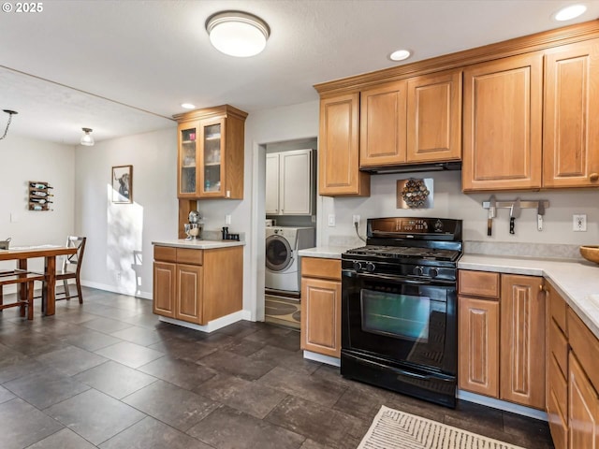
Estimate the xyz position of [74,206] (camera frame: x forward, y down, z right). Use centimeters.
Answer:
(561, -32, -396)

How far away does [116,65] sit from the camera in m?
2.58

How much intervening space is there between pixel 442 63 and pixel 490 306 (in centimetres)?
174

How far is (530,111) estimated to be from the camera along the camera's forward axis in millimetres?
2098

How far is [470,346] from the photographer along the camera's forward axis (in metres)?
2.02

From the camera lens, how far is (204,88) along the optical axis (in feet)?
9.89

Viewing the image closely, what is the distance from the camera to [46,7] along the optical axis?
184cm

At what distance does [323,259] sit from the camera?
258 centimetres

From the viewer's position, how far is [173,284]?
3.47 m

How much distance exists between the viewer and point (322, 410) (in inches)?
78.5

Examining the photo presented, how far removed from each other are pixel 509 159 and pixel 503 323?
1.08m

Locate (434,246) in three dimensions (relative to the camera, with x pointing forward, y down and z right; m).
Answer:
(2.55, 0.18, 1.08)

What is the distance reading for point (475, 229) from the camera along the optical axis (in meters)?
2.53

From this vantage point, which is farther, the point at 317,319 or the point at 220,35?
the point at 317,319

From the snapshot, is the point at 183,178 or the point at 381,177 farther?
the point at 183,178

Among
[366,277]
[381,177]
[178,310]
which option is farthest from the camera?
[178,310]

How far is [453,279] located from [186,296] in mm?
2590

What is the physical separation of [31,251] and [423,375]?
431 centimetres

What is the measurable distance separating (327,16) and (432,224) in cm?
168

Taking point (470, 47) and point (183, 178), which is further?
point (183, 178)

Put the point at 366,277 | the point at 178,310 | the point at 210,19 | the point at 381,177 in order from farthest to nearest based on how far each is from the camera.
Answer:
the point at 178,310 → the point at 381,177 → the point at 366,277 → the point at 210,19

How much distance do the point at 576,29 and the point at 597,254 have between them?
1.38 meters

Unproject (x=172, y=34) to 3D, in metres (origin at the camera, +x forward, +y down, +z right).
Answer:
(2.10, -1.26, -0.84)
